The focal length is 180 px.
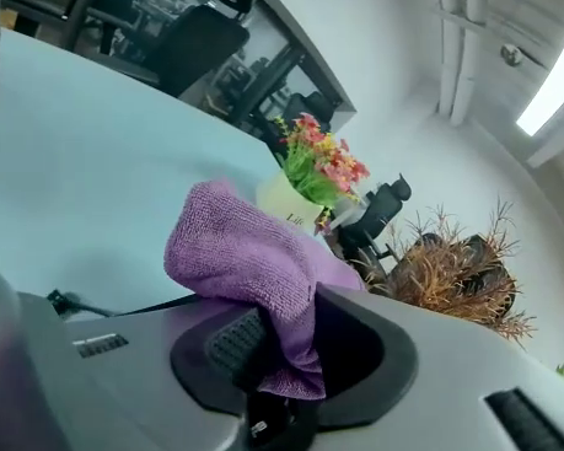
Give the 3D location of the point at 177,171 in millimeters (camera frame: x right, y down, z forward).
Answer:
(-160, -77, 257)

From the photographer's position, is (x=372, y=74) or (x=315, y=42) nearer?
(x=315, y=42)

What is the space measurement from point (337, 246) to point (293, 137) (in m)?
1.701

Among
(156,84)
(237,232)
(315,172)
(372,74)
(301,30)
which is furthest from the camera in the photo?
(372,74)

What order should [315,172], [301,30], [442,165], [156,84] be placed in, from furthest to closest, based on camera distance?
1. [442,165]
2. [301,30]
3. [156,84]
4. [315,172]

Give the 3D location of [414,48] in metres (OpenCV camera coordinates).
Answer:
(1.726, -2.272, 1.391)

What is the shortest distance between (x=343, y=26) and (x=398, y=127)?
1.872 meters

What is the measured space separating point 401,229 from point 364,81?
2044 mm

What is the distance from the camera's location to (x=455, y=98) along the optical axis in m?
1.406

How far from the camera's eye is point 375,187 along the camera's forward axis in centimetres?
242.3

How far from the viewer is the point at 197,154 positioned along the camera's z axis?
0.313 metres

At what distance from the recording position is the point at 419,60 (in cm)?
157.7

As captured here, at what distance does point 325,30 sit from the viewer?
3.392 ft

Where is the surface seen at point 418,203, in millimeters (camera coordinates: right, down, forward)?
(1932, -257, 2231)

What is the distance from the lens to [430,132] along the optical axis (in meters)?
2.039

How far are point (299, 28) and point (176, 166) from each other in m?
1.683

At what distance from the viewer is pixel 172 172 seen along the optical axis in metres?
0.249

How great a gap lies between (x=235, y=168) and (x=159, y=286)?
0.279m

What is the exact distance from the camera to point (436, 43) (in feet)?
3.833

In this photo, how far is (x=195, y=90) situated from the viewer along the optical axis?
54.24 inches

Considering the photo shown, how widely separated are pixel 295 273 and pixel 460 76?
2.641 m

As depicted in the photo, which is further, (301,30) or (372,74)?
(372,74)

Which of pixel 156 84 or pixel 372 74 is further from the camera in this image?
pixel 372 74
